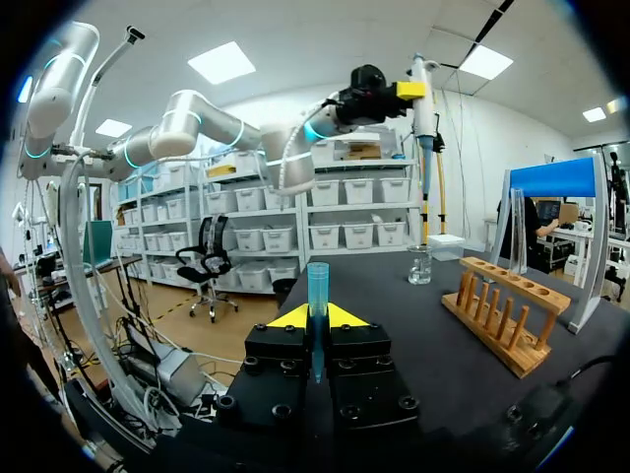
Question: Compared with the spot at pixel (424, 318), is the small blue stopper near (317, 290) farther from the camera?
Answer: No

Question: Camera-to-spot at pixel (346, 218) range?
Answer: I'd estimate 230.5 cm.

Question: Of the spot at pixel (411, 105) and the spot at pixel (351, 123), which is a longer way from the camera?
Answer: the spot at pixel (351, 123)

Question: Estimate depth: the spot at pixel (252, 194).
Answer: It's 201.5 cm away.

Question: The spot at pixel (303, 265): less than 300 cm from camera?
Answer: Yes

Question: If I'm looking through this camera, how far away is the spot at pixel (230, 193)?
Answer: Depth: 204.3 cm.

